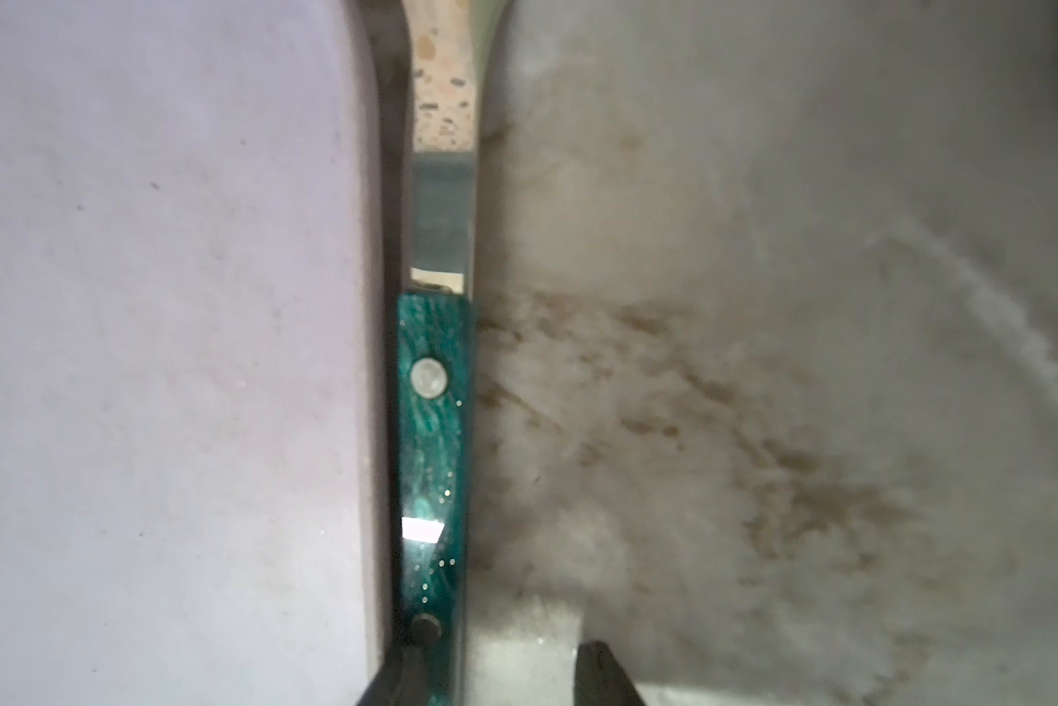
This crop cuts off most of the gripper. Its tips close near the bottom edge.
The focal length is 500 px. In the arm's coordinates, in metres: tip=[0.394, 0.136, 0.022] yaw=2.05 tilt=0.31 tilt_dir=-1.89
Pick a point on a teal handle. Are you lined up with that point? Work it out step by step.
Teal handle: at (435, 315)
Where the gripper would land: (512, 647)
Offset right in the image ≈ -0.011 m
Offset up in the image ≈ 0.064 m
Image right, in the arm's axes = (cos(yaw), sin(yaw)) = (cos(2.05), sin(2.05)) = (-0.461, 0.887)
Image up, in the arm's axes = (-sin(yaw), cos(yaw)) = (-0.887, -0.461)
Move = offset right × image right + offset up × image up = -0.011 × (-0.461, 0.887) + 0.064 × (-0.887, -0.461) = (-0.052, -0.039) m
New position = tip + move = (0.394, 0.136) + (-0.052, -0.039) = (0.342, 0.097) m
Length of the move = √((-0.052)² + (-0.039)²) = 0.065 m
Lined up (within 0.02 m)? 0.065 ≥ 0.02, so no
